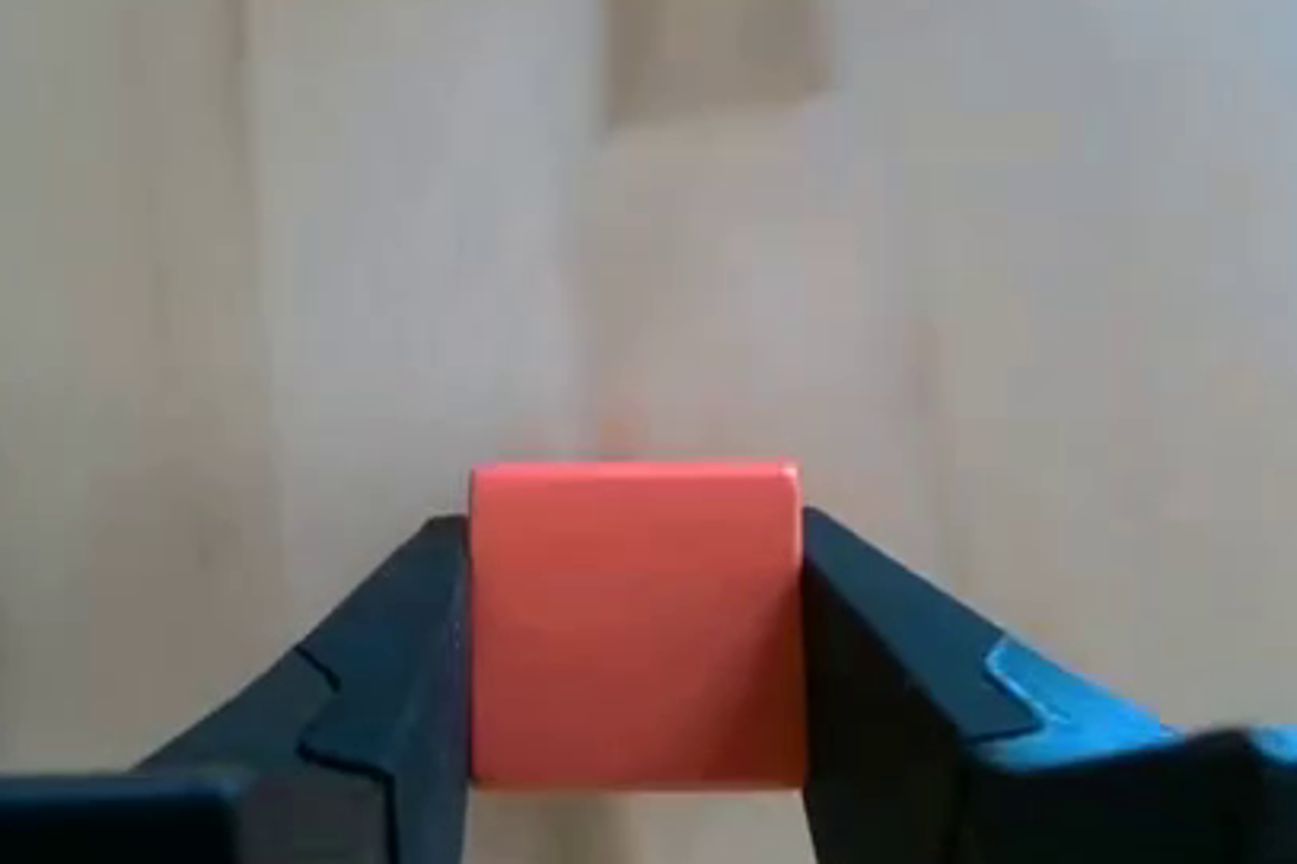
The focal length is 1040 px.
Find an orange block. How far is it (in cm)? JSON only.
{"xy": [635, 556], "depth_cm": 9.4}
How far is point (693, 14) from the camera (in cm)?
13.8
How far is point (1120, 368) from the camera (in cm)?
12.3
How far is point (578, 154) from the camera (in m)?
0.139
